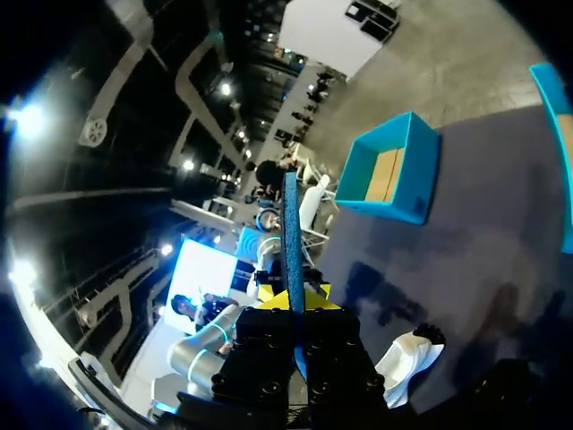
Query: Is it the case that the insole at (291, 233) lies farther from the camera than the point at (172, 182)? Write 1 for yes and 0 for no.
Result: 0
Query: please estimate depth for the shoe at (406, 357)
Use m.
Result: 0.238 m.
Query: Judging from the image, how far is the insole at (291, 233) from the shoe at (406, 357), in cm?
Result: 35.2 cm.
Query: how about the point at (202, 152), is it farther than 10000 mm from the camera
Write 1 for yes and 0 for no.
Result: 0
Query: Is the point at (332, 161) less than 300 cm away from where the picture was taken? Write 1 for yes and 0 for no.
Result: 0
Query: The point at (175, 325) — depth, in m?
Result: 1.464 m.
